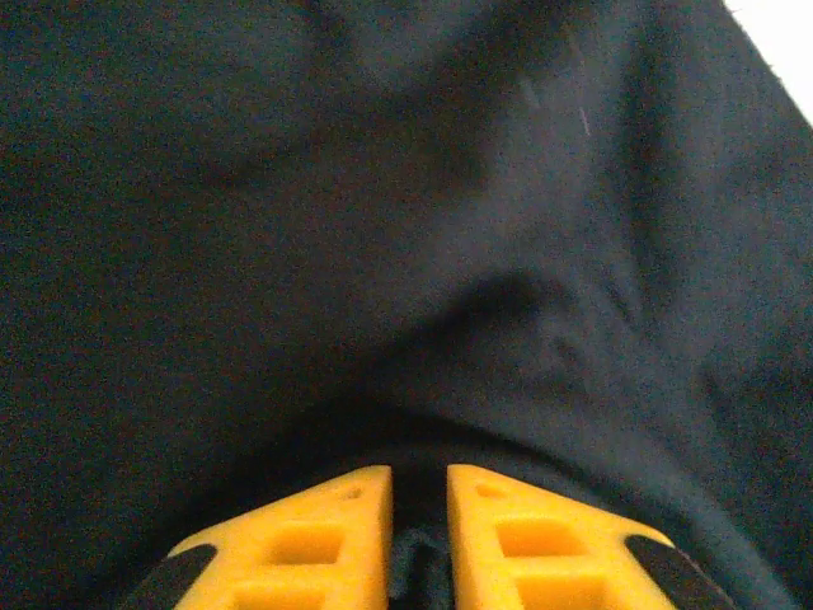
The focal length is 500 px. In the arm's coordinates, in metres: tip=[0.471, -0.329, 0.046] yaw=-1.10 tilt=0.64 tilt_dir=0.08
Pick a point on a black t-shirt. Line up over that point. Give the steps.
Black t-shirt: pixel (382, 229)
Going straight down, the gripper lands at: (414, 482)
Offset right in the image ≈ -0.005 m
Offset up in the image ≈ 0.052 m
Image right, in the arm's axes = (cos(yaw), sin(yaw)) = (cos(-1.10), sin(-1.10)) = (0.454, -0.891)
Image up, in the arm's axes = (-sin(yaw), cos(yaw)) = (0.891, 0.454)
Move = offset right * image right + offset up * image up = -0.005 * (0.454, -0.891) + 0.052 * (0.891, 0.454) = (0.044, 0.028) m
New position = tip + move = (0.471, -0.329) + (0.044, 0.028) = (0.515, -0.301) m
Distance to move = sqrt(0.044^2 + 0.028^2) = 0.052 m
Lined up to begin with (within 0.02 m)? 0.052 >= 0.02, so no
